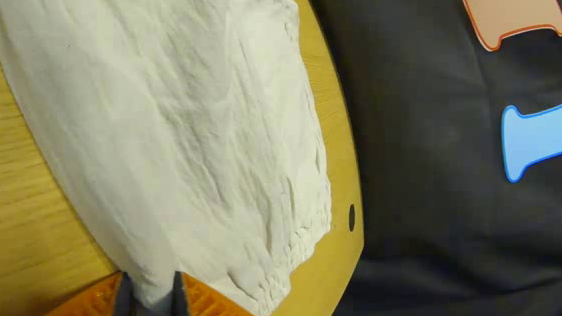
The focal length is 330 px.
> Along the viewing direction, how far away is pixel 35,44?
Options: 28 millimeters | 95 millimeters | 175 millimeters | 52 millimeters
95 millimeters
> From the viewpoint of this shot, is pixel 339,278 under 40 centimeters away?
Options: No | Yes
No
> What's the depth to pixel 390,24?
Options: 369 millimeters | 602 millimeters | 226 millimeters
602 millimeters
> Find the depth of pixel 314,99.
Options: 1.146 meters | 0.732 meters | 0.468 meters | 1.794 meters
0.468 meters
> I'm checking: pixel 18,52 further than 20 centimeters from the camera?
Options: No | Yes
No
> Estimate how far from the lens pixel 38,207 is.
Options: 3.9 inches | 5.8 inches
3.9 inches
